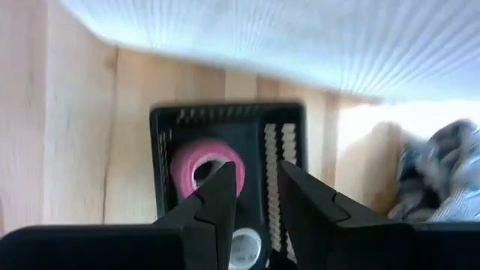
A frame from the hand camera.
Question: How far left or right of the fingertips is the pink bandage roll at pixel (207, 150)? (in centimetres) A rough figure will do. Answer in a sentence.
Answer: Lining my fingers up with the pink bandage roll at pixel (207, 150) takes a sideways move of 4 cm to the left.

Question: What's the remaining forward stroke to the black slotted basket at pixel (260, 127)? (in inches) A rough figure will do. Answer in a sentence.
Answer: Counting only the direction the gripper points, the black slotted basket at pixel (260, 127) is ahead of the jaw tips by 5 in.

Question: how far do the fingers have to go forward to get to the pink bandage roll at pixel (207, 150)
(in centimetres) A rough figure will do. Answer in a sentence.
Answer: The pink bandage roll at pixel (207, 150) lies ahead of the gripper tips, along the gripper axis, by 8 cm.

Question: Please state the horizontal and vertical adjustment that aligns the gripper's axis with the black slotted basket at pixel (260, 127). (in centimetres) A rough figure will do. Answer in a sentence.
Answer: The in-plane displacement from the gripper axis to the black slotted basket at pixel (260, 127) amounts to 1 cm to the right and 2 cm down.

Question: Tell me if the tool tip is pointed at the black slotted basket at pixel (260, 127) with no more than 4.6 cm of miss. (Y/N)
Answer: Y.

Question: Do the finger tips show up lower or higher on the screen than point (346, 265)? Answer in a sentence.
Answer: In the picture, the finger tips appear higher than point (346, 265).

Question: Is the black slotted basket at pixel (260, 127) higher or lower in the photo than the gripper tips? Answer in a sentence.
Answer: The black slotted basket at pixel (260, 127) is higher in the photo.

